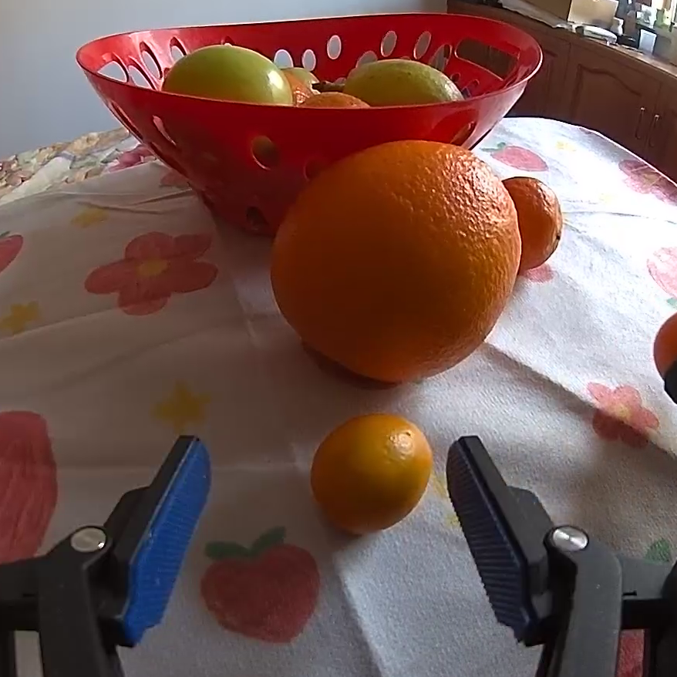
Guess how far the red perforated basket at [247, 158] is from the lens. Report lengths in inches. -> Depth: 6.6 inches.
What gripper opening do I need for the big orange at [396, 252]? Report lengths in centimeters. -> Somewhere near 7.2 centimeters.
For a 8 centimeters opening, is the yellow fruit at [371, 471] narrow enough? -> Yes.
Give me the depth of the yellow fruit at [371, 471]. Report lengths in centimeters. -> It's about 11.9 centimeters away.
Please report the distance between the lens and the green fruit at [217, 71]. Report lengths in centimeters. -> Estimated at 15.7 centimeters.
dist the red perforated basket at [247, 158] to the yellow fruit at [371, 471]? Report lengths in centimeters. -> Around 11.9 centimeters.
